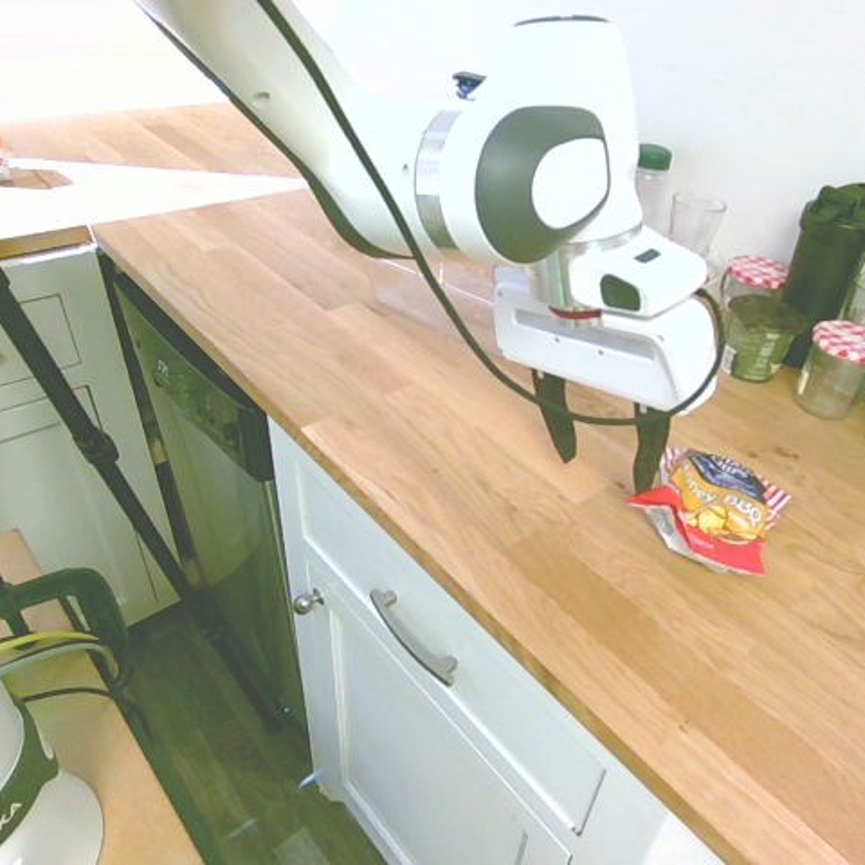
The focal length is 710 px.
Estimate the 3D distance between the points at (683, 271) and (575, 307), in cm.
7.6
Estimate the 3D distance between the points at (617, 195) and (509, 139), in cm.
11.7
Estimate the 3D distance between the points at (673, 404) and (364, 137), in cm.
26.5
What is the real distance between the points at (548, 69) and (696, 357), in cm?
20.2
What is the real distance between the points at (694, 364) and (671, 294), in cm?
5.3
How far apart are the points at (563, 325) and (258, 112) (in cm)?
25.8
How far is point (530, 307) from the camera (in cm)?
56.5
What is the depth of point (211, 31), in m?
0.327
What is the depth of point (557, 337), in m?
0.558
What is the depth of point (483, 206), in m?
0.379
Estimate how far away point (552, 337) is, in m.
0.563
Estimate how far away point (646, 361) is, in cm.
49.8
